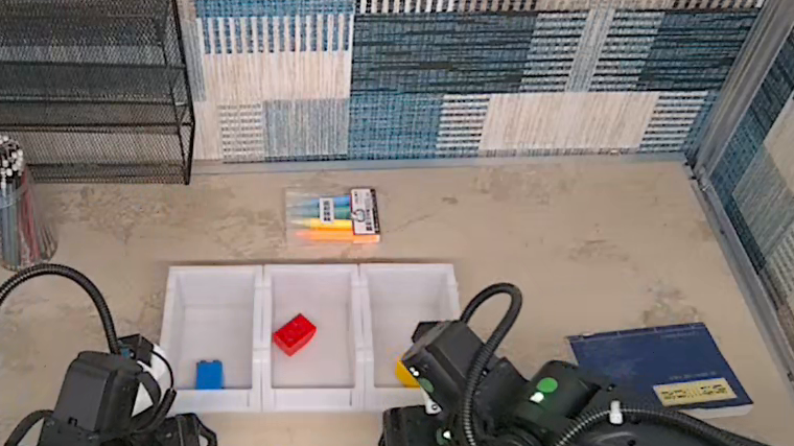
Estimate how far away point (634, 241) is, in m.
1.130
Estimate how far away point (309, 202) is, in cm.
116.0
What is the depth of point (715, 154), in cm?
122.5
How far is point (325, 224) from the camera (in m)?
1.132
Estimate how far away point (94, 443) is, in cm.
62.8
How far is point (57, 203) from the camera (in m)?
1.187
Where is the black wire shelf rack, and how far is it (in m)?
(71, 59), 1.112 m
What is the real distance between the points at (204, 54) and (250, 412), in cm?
50.1
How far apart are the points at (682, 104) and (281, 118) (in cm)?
60.8
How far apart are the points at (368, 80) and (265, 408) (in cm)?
50.6
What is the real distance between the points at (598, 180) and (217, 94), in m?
0.595
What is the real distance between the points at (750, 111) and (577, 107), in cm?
23.8
